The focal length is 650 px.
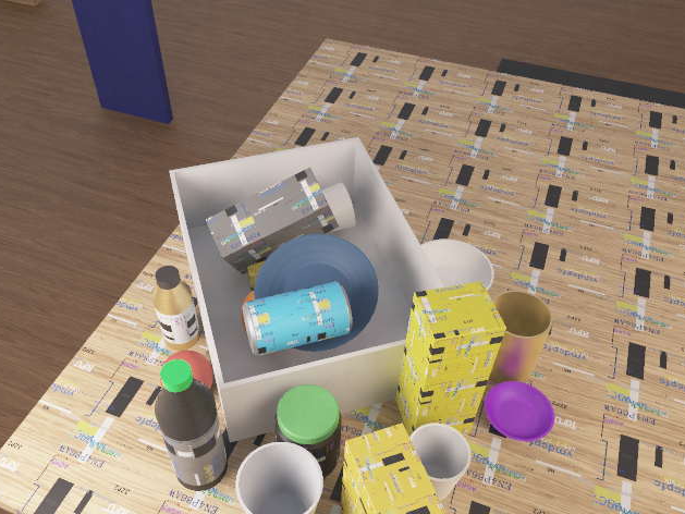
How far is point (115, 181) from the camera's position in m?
2.295

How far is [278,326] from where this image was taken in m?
0.751

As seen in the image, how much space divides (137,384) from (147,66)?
1.809m

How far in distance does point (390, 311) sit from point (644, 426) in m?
0.357

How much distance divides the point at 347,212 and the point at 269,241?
155 millimetres

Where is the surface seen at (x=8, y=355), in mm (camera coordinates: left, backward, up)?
(924, -1765, -272)

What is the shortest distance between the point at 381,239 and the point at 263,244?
0.206 metres

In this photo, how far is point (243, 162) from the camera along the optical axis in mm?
999

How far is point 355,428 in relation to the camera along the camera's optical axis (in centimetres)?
81.7

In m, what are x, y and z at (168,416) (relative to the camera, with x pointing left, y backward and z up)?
(0.176, -0.648, -0.161)

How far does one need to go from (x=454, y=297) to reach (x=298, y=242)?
0.832 ft

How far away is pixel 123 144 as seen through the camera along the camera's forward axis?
2447 millimetres

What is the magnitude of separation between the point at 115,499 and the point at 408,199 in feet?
2.158

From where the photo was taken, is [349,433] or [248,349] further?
[248,349]

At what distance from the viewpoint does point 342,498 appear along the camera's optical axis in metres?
0.715

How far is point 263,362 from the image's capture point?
2.883 feet

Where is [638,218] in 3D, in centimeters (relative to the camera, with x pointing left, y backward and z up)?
(-49.3, -111.0, 6.4)

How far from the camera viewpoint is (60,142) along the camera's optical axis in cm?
244.6

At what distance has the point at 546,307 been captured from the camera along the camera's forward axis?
83.2 cm
